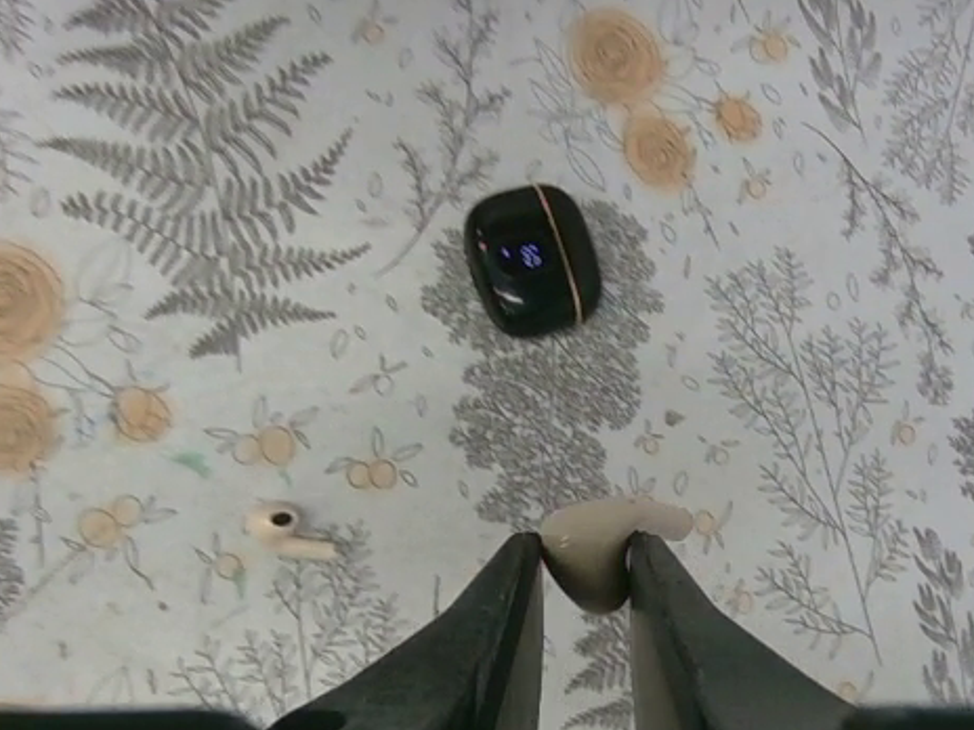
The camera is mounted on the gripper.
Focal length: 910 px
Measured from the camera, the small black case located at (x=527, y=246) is 31.7 centimetres away.
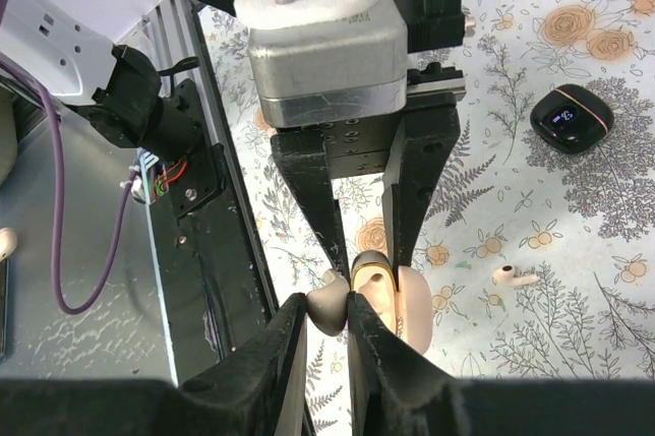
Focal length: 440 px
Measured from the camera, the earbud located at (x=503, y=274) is 32.1 centimetres away.
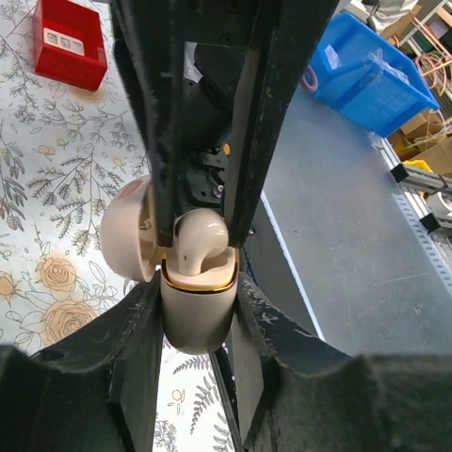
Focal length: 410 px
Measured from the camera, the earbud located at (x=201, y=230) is 11.2 centimetres away.
